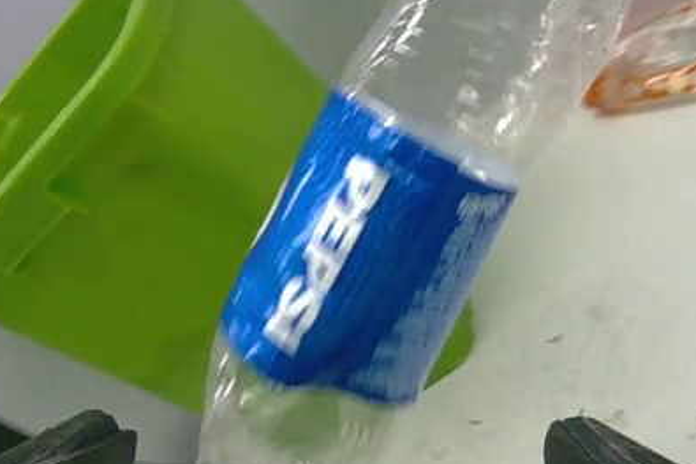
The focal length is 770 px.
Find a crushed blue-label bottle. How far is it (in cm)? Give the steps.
Location: (385, 223)
Endpoints: (301, 385), (424, 145)
Size in pixels = √((424 - 301)² + (385 - 145)²) = 270 px
True size ≈ 7.2 cm
Distance = focal length × true size / size in pixels = 770 × 7.2 / 270 = 20.5 cm
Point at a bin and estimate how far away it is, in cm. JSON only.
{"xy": [145, 129], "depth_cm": 46.3}
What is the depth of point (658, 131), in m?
0.641
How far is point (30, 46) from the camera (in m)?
0.833
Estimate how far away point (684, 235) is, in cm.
56.8
